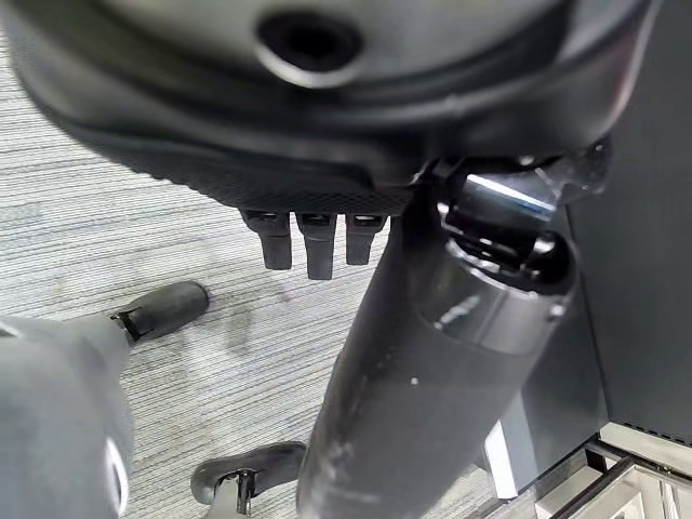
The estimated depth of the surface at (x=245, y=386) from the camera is 24.4 inches.
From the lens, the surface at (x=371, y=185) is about 2.6 inches away.
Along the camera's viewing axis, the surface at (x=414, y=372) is 2.7 inches out.
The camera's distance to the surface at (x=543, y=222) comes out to 2.5 inches.
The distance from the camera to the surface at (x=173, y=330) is 21.4 inches.
